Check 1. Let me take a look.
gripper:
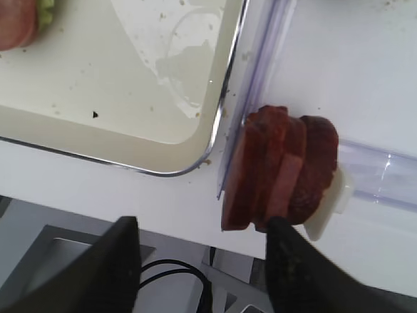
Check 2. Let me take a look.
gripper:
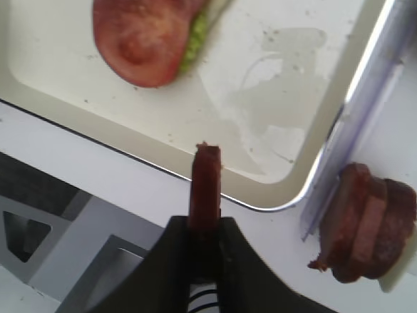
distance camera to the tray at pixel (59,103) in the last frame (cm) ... 27
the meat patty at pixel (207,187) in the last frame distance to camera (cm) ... 11
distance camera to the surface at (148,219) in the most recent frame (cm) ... 29
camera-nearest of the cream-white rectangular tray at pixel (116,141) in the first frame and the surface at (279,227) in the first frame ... surface at (279,227) in the first frame
